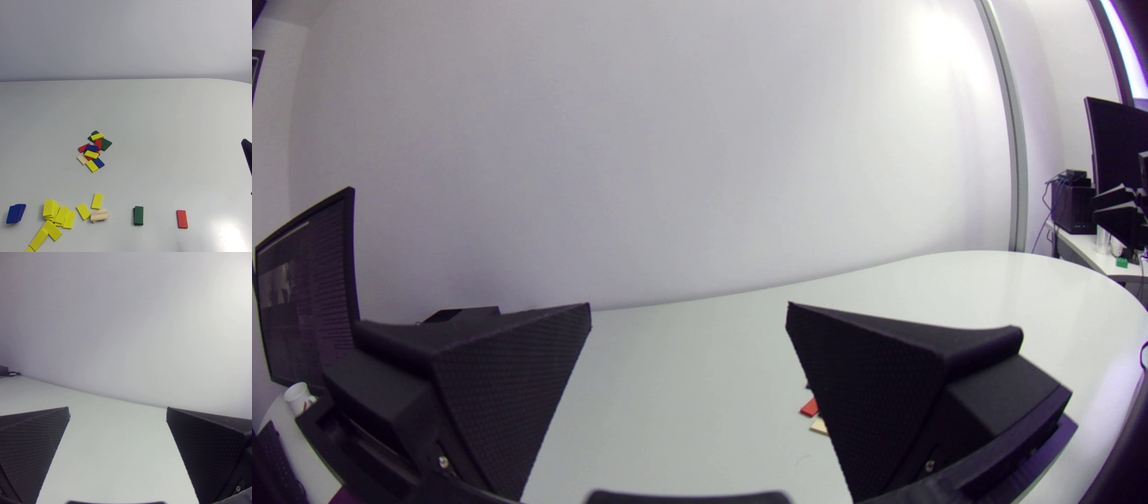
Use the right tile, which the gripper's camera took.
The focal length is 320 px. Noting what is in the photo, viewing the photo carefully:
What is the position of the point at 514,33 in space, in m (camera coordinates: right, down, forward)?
(-0.463, -0.528, 0.647)

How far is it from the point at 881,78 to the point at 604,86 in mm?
775

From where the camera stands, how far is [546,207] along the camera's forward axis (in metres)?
0.763

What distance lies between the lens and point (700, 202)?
2.566 feet

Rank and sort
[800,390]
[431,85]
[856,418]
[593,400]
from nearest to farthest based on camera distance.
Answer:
1. [856,418]
2. [800,390]
3. [593,400]
4. [431,85]

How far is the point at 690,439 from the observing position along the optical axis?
1.129 ft

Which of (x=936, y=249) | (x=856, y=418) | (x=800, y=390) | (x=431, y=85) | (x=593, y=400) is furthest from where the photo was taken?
(x=936, y=249)

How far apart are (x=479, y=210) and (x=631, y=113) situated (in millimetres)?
495

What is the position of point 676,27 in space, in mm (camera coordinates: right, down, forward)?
(-27, -505, 679)

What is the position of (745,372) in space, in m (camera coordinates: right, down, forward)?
(0.096, 0.232, 0.478)

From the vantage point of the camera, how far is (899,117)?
75.5cm

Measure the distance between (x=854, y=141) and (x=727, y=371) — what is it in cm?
67.9

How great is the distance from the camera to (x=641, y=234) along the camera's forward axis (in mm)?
794

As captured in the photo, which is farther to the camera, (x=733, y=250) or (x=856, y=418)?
(x=733, y=250)

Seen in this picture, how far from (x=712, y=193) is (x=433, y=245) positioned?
0.855 meters

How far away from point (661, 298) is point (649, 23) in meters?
0.711

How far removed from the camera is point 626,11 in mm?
659

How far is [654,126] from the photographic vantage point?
737mm

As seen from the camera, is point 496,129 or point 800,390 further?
point 496,129

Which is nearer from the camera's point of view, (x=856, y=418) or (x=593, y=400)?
(x=856, y=418)

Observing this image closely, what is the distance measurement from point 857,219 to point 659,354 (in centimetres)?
64.2

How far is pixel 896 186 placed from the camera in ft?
2.608

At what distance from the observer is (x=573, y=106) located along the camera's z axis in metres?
0.712
